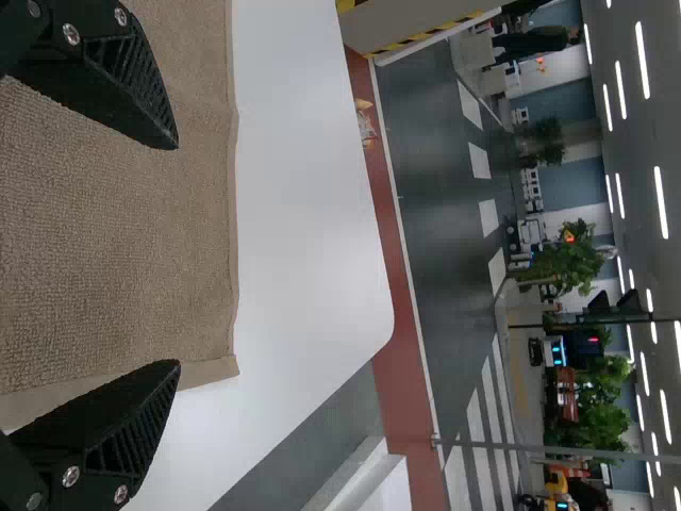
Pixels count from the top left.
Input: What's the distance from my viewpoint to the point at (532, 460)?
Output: Its depth is about 6.74 m.
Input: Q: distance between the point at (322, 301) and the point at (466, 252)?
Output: It's about 4.92 m.
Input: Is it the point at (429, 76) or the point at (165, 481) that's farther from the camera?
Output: The farther one is the point at (429, 76).
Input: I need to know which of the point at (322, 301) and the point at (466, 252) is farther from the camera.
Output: My answer is the point at (466, 252).
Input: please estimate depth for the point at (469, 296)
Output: About 4.96 m from the camera.
